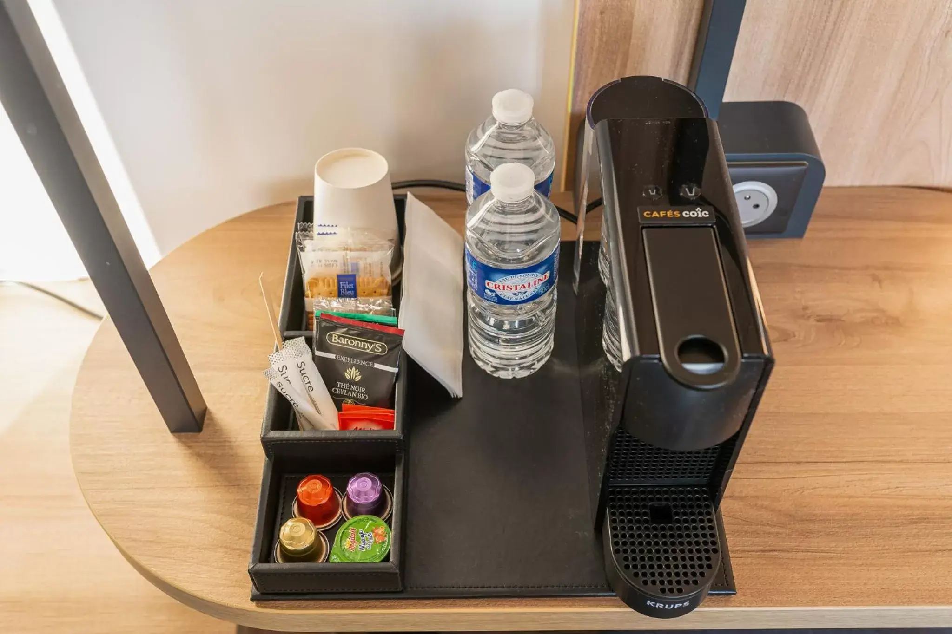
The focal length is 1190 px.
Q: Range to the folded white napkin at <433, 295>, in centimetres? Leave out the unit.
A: 91.0
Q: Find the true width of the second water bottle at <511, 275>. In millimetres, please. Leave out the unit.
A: 66
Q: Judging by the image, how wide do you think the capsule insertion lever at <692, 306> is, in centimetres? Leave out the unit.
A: 4.2
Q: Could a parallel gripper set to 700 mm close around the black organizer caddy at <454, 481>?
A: Yes
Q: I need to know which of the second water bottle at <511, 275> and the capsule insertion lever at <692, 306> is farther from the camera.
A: second water bottle
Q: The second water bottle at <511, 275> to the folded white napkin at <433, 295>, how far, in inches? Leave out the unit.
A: 4.1
